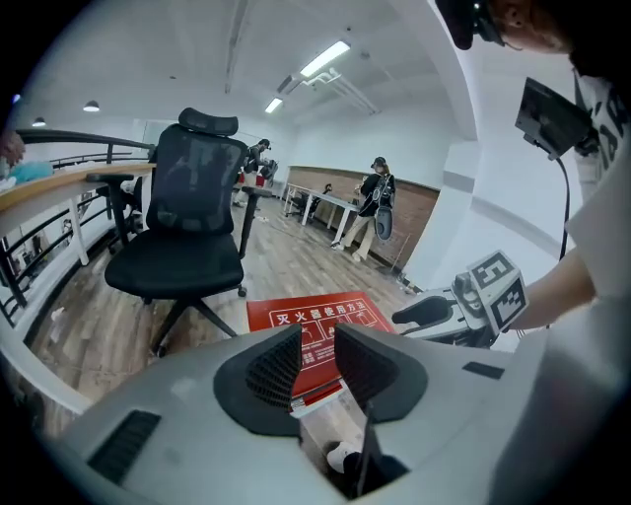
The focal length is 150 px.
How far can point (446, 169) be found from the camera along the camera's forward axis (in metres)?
1.38

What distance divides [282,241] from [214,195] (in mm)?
1365

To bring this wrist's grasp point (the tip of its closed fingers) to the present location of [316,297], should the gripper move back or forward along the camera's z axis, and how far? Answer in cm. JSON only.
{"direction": "forward", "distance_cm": 26.0}

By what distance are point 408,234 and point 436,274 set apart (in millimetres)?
762

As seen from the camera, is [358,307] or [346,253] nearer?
[358,307]

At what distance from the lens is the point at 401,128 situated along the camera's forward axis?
1947 millimetres

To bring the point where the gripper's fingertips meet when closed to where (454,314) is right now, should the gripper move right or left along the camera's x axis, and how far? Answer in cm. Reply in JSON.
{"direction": "right", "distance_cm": 18.0}

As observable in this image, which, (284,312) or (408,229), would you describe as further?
(408,229)

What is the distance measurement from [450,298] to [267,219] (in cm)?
294.9

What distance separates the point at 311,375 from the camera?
0.683 feet

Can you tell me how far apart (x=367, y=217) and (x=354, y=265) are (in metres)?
0.74

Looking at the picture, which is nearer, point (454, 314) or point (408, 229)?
point (454, 314)

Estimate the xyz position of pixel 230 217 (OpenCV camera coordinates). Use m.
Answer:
(-0.513, -0.200, 0.769)

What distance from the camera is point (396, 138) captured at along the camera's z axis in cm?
205.1

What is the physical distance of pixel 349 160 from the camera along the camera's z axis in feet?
9.53

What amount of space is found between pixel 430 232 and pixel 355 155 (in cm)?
218.7

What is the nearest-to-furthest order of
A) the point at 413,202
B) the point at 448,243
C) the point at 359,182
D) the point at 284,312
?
the point at 284,312
the point at 448,243
the point at 413,202
the point at 359,182

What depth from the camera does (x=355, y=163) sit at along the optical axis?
9.156 ft

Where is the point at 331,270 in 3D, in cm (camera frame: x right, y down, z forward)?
(13.5, 21.4, 172.1)

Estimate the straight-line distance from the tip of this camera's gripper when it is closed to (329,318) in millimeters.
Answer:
244

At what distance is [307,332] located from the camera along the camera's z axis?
277 mm

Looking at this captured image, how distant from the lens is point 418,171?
1857 millimetres

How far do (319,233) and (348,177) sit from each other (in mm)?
1423

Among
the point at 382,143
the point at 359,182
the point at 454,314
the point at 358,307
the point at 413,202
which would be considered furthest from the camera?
the point at 359,182

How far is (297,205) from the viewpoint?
11.219ft

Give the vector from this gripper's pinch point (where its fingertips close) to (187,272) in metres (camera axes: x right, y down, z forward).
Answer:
(-0.441, 0.013, 0.284)

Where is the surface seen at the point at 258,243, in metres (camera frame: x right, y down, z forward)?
(-0.762, -0.115, 1.778)
